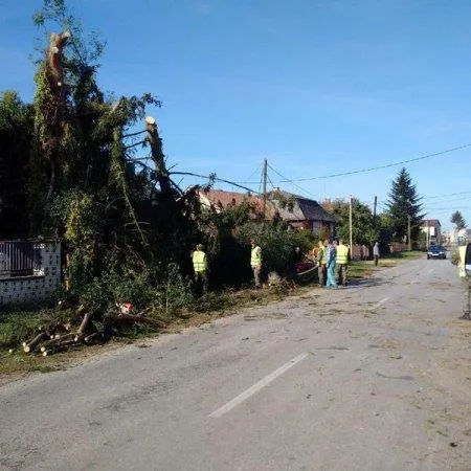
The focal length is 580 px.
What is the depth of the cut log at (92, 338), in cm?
1084.4
